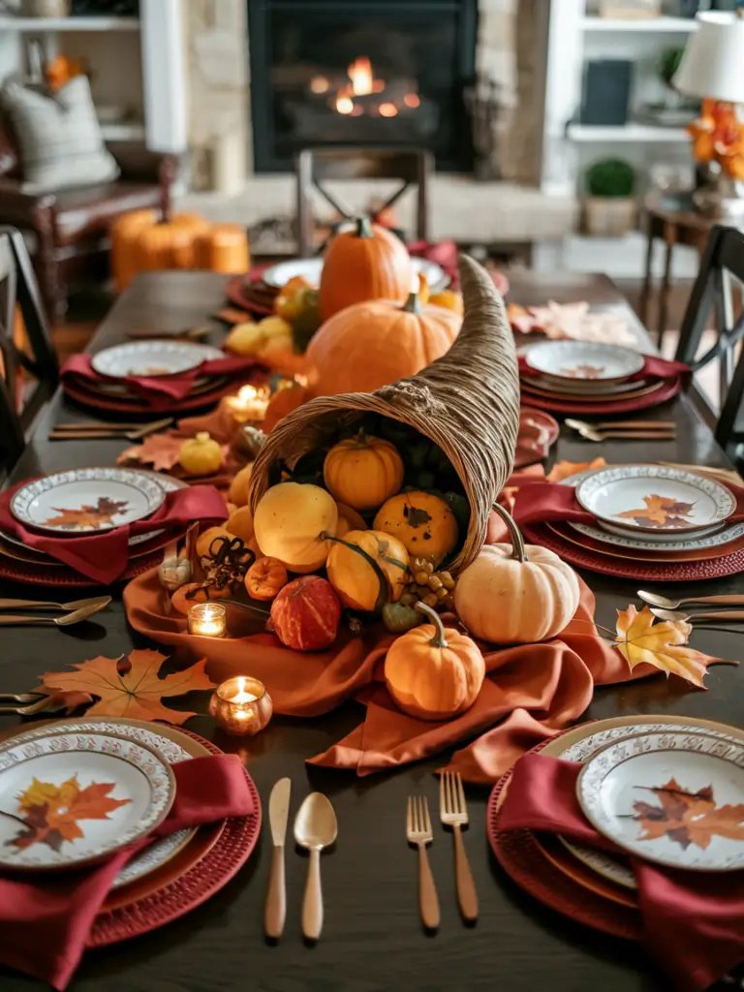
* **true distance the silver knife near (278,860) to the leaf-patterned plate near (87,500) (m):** 0.80
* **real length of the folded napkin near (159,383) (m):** 0.32
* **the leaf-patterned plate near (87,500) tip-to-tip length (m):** 0.21
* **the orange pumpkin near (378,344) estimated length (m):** 0.23
